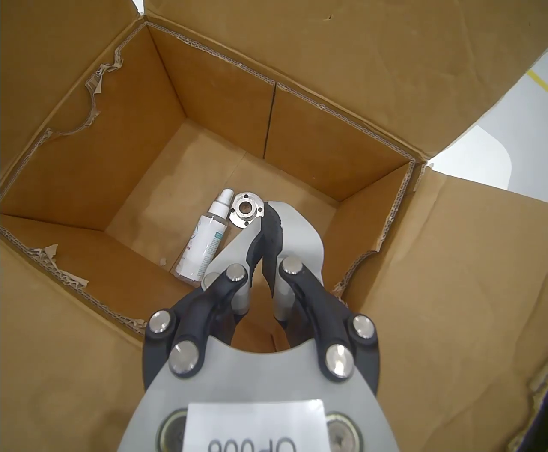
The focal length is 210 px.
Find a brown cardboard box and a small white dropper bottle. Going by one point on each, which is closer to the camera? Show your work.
Brown cardboard box: pixel (320, 107), depth ~ 17.9 cm
Small white dropper bottle: pixel (202, 245), depth ~ 26.9 cm
Depths: 17.9 < 26.9
Closer to the camera: brown cardboard box
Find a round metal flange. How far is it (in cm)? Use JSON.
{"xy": [248, 206], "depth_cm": 30.6}
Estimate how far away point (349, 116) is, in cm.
17.4
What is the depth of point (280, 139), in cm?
25.4
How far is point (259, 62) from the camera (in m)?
0.175
